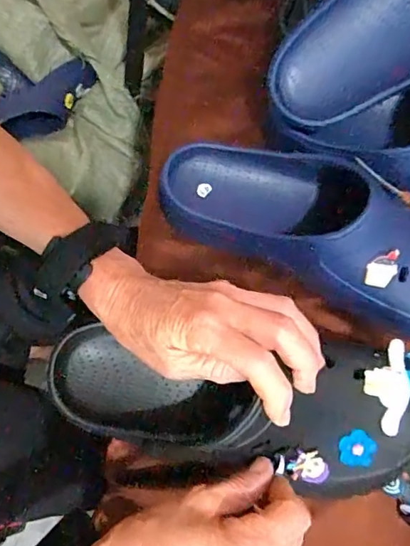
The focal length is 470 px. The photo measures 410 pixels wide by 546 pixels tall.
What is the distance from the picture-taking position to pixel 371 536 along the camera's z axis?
379 millimetres

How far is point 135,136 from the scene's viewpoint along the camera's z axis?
38.68 inches

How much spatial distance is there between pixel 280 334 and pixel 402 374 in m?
0.123

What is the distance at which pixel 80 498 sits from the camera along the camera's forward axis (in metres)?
0.483

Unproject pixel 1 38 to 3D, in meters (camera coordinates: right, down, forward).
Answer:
(-0.446, -0.509, 0.971)

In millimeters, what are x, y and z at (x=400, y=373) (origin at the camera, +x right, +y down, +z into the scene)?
(131, 71, 361)

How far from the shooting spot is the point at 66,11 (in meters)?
1.005

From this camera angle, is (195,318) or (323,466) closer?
(195,318)

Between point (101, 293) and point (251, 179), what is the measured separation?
188 millimetres

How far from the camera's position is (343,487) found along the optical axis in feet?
1.145

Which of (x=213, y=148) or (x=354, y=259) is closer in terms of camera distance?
(x=354, y=259)

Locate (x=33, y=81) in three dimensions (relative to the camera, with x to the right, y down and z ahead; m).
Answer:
(-0.379, -0.419, 0.989)

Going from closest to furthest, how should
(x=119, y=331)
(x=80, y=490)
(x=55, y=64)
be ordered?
1. (x=119, y=331)
2. (x=80, y=490)
3. (x=55, y=64)

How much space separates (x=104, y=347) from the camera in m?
0.365

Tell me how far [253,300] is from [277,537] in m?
0.136

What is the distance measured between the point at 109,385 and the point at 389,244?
0.232 meters

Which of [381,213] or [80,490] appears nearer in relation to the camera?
[381,213]

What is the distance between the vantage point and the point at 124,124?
977 millimetres

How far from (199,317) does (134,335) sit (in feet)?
0.168

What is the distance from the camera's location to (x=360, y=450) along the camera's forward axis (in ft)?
1.127

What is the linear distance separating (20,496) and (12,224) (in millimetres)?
315

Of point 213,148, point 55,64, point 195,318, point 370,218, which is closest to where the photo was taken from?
point 195,318

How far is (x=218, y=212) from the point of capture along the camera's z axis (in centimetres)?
44.2
